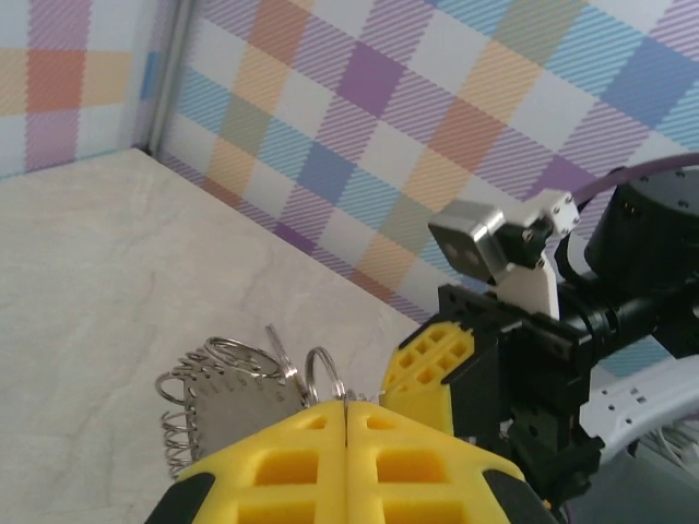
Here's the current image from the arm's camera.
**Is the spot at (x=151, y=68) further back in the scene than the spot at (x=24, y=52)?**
Yep.

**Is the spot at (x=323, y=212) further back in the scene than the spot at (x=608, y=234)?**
Yep.

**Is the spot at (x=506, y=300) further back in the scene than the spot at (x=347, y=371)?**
Nope.

